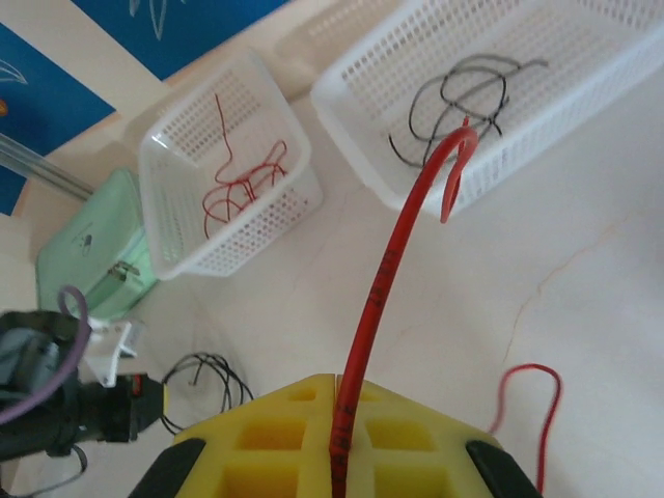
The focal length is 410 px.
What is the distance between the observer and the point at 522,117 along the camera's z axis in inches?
18.02

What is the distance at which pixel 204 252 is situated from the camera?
490 millimetres

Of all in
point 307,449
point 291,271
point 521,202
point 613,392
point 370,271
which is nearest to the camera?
point 307,449

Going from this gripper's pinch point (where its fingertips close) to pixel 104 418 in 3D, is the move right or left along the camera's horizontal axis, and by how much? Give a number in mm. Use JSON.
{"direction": "left", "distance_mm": 226}

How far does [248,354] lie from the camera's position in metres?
0.525

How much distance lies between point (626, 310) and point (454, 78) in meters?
0.348

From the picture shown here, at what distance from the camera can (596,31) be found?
0.454m

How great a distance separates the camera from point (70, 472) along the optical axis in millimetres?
599

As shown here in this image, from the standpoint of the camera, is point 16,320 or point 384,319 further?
point 384,319

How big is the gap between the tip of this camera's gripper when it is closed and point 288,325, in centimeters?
42.6

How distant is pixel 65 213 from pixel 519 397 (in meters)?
0.986

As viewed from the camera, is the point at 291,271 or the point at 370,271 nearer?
the point at 370,271

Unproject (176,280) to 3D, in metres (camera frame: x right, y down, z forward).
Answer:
(-0.250, 0.052, 0.665)

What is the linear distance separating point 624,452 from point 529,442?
0.210 feet

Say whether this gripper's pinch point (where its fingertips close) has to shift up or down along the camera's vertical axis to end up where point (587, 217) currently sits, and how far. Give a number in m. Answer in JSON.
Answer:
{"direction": "up", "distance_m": 0.064}

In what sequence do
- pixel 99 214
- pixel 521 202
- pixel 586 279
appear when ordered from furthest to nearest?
1. pixel 99 214
2. pixel 521 202
3. pixel 586 279

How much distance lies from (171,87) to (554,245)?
674 mm

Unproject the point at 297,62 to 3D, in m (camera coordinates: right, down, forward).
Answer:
(-0.056, -0.317, 0.692)

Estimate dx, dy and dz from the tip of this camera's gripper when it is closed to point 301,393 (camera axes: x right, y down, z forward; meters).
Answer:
(-0.007, -0.005, -0.012)

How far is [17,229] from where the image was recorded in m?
0.831

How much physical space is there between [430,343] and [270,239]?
0.265 m

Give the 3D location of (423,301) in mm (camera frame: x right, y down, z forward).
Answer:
(100, 56, 435)

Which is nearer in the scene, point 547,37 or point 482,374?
point 482,374

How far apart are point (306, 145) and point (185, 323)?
1.081 feet

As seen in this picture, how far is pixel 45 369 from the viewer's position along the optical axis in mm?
329

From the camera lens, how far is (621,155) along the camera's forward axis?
1.288 ft

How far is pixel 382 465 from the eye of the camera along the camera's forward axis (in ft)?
0.193
